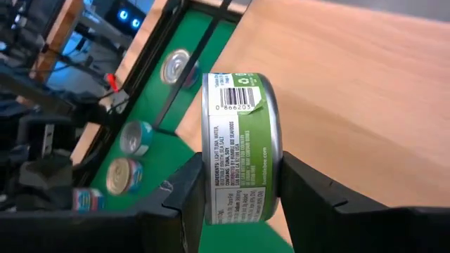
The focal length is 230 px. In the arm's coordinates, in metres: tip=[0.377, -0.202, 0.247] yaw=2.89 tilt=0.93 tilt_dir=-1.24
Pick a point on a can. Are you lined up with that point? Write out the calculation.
Can: pixel (239, 143)
Spot straight below the gripper: (245, 163)
Offset right in the picture ≈ 0.008 m (as if seen from straight overhead; perspective puts the point's pixel left of the landing spot)
Offset up in the picture ≈ 0.004 m
Picture right, in the arm's axes = (cos(yaw), sin(yaw)) = (cos(2.89), sin(2.89)) = (-0.969, 0.249)
Picture up, in the arm's axes = (-sin(yaw), cos(yaw)) = (-0.249, -0.969)
Move = offset right · picture right + offset up · picture up = 0.008 · (-0.969, 0.249) + 0.004 · (-0.249, -0.969) = (-0.009, -0.002) m
Target = tip + move = (0.377, -0.202) + (-0.009, -0.002) = (0.368, -0.204) m
Length of the move = √((-0.009)² + (-0.002)²) = 0.009 m
Lined up (within 0.02 m)? 0.009 < 0.02, so yes
